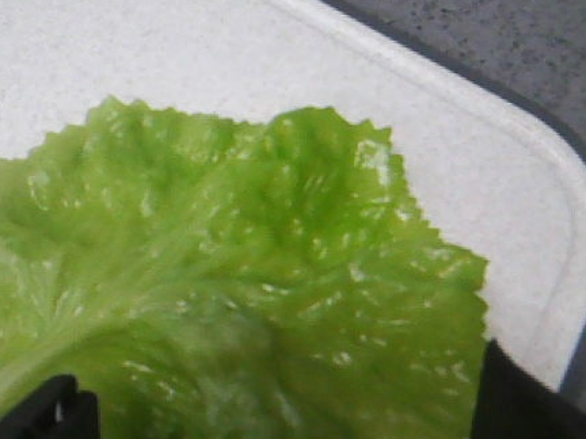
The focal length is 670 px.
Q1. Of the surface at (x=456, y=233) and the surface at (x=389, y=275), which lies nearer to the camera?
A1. the surface at (x=389, y=275)

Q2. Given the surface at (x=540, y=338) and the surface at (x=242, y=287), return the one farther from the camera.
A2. the surface at (x=540, y=338)

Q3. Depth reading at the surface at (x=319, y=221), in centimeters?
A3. 16.4 cm

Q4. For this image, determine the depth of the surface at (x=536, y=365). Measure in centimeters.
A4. 16.8 cm

